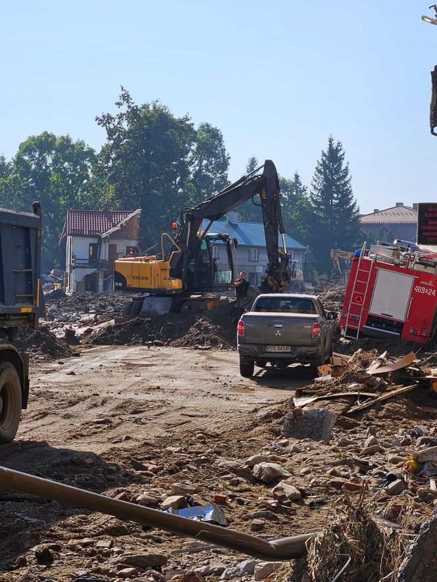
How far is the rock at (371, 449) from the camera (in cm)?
1000.0
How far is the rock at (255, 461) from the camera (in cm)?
921.1
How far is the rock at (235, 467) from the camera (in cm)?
901.6
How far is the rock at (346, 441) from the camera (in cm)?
1045.3
